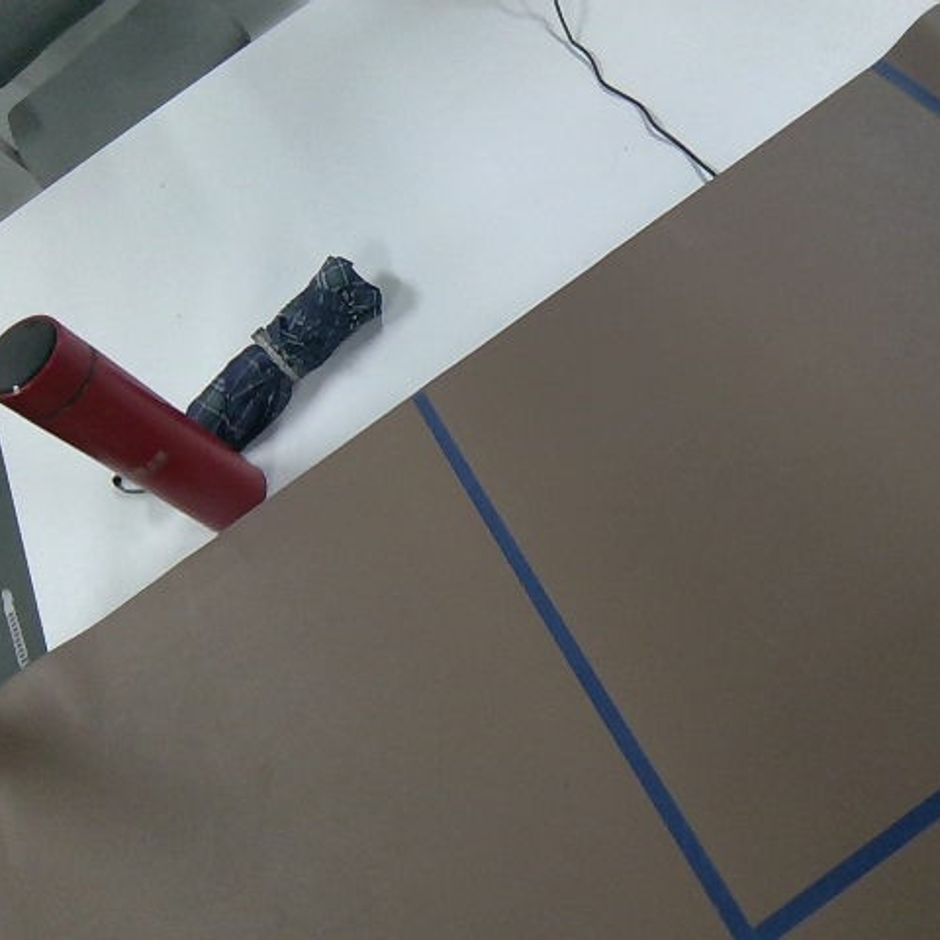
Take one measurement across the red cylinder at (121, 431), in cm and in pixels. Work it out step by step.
Real span ≈ 6.3 cm
Edge pixels: (103, 462), (148, 389)
Span in the image = √((148 - 103)² + (462 - 389)²) = 86 px
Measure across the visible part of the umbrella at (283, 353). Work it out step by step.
Real span ≈ 5.7 cm
Edge pixels: (260, 329), (304, 374)
Span in the image = √((304 - 260)² + (374 - 329)²) = 63 px
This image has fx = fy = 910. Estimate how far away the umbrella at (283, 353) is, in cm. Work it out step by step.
Distance = focal length · real span / span in the image = 910 · 5.7 / 63 = 82.3 cm
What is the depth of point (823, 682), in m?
0.474
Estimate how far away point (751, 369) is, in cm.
57.0
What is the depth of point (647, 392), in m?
0.584
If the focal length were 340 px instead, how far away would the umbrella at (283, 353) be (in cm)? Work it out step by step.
Distance = focal length · real span / span in the image = 340 · 5.7 / 63 = 30.8 cm
